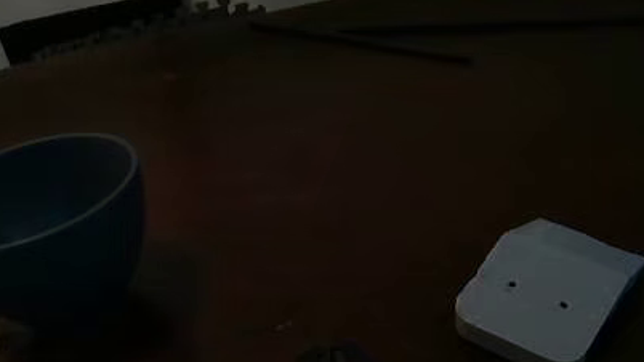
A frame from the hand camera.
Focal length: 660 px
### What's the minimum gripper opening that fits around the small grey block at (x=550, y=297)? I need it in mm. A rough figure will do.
49 mm.

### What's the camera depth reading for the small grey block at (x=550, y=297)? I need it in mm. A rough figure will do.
234 mm.

